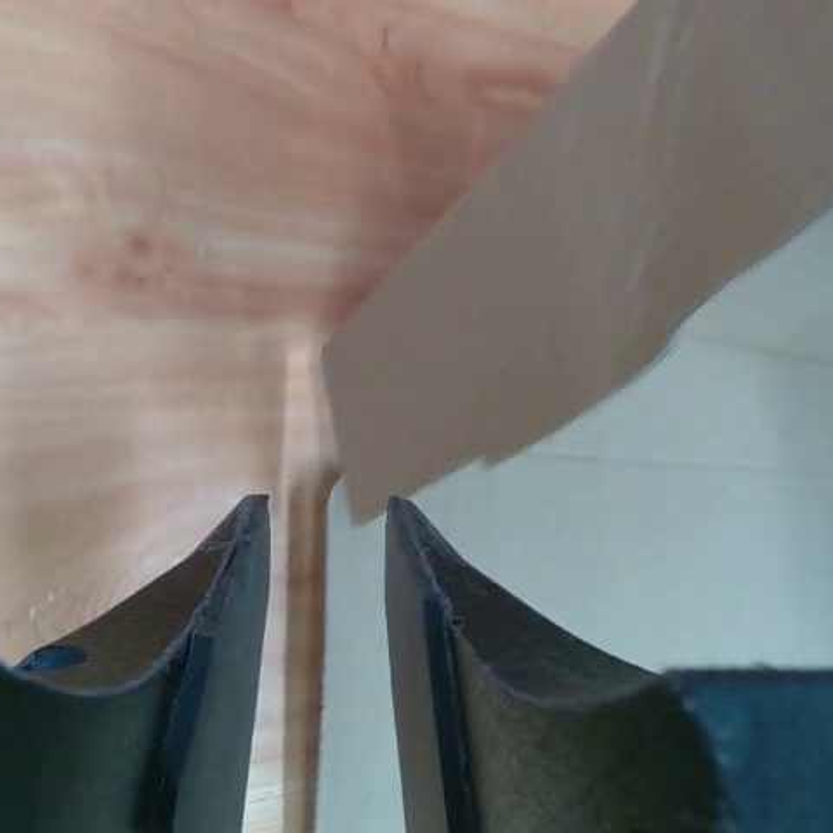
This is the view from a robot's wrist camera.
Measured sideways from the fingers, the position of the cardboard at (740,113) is 0.07 m right.
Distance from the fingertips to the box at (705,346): 0.27 m.
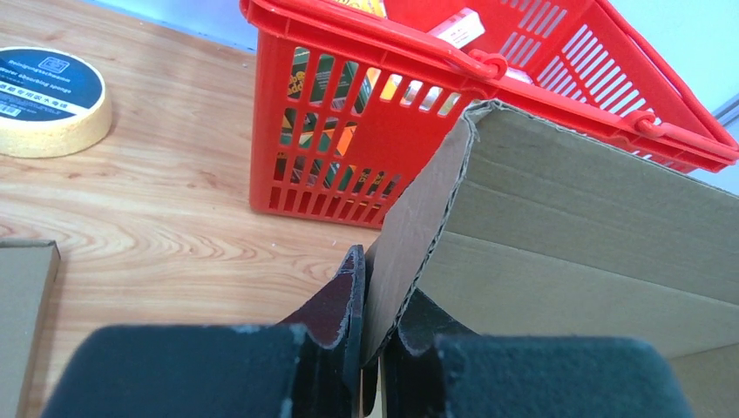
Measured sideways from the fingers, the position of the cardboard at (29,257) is 0.25 m left.
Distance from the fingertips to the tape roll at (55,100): 0.35 m.
